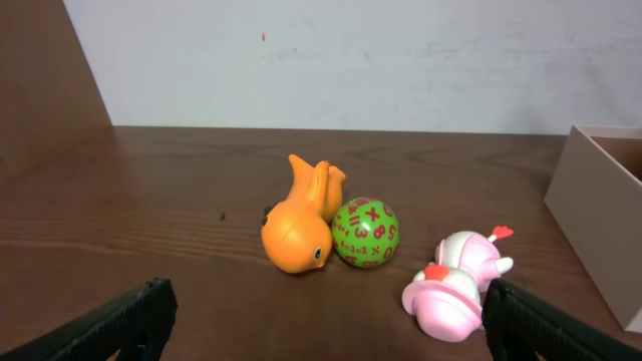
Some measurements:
I need to point straight at the pink-and-white toy at (439, 297). How much left/right, how much up/down?
A. 88 millimeters right and 115 millimeters up B. 88 millimeters left and 115 millimeters down C. 88 millimeters left and 115 millimeters up D. 88 millimeters right and 115 millimeters down
D.
Need the left-right offset of the orange toy at (295, 232) wrt the fingertips.
A. 25 millimeters left B. 25 millimeters right
A.
Does the green ball lie closer than 100 millimeters to the tips of the claw?
A. Yes B. No
B.
In the direction the gripper is pointing, how far off is the pink-and-white toy at (439, 297)?
A. 73 millimeters B. 111 millimeters
B.
